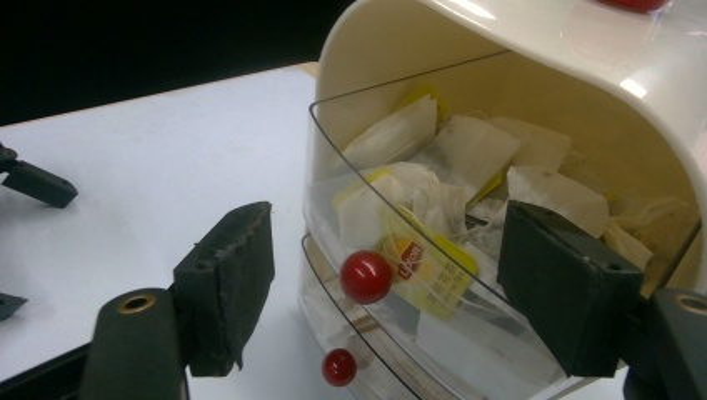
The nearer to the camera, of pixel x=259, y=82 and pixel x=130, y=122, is pixel x=130, y=122.
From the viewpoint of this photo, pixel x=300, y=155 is 0.38 m away.
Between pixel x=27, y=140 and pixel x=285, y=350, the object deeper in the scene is pixel x=27, y=140.
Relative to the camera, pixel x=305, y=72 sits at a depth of 0.51 m.
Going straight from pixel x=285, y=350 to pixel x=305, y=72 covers 0.39 m.
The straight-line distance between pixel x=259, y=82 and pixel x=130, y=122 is 0.16 m.
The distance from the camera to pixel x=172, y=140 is 0.36 m.
